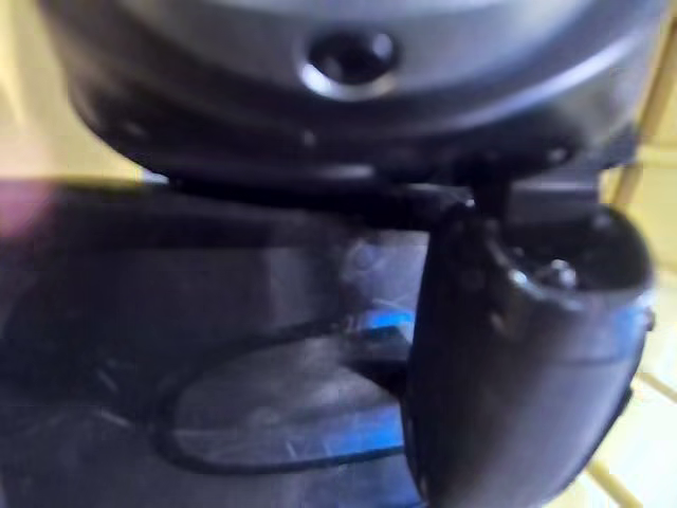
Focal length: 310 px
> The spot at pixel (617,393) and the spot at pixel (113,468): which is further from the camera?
The spot at pixel (113,468)
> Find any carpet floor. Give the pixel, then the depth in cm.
Not in this picture
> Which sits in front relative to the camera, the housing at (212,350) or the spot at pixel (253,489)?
The housing at (212,350)
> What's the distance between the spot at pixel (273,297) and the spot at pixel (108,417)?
9.1 cm
